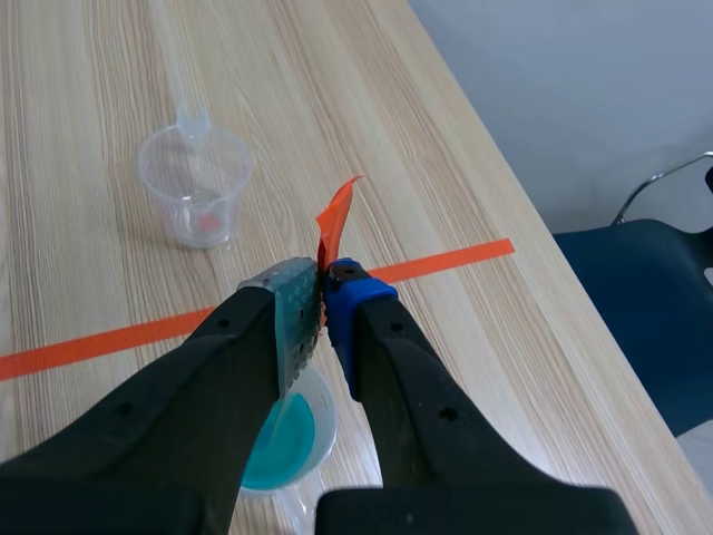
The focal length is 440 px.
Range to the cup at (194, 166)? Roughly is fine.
Roughly 47 centimetres from the viewpoint.
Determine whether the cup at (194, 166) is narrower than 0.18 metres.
yes
